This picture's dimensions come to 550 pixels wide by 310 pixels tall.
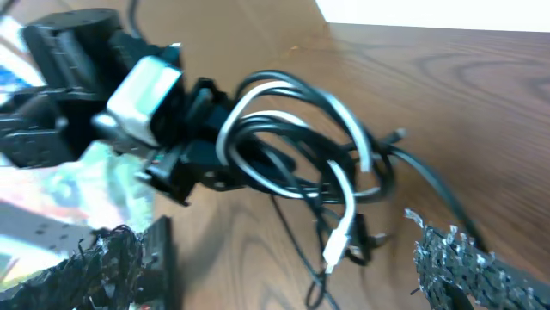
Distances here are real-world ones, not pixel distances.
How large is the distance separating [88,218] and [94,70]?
3.252ft

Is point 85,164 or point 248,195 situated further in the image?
point 85,164

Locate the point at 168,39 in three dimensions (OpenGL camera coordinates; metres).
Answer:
(-0.314, 0.346, -0.840)

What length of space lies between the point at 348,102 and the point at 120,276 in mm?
560

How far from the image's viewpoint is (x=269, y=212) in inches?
19.75

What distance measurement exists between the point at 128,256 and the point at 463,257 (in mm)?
97

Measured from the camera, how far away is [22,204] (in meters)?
0.90

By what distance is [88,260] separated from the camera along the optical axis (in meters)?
0.07

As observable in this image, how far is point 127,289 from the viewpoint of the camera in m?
0.09

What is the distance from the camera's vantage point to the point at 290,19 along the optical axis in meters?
0.93

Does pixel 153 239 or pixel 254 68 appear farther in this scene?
pixel 254 68

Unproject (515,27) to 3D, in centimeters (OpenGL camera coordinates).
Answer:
(39.5, 20.4, -44.9)

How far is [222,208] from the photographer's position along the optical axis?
1.940ft

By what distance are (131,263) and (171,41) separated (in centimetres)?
88.5

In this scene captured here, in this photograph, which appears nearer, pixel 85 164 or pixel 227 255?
pixel 227 255

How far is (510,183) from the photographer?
30.9 centimetres

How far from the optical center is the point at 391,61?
1.947 feet
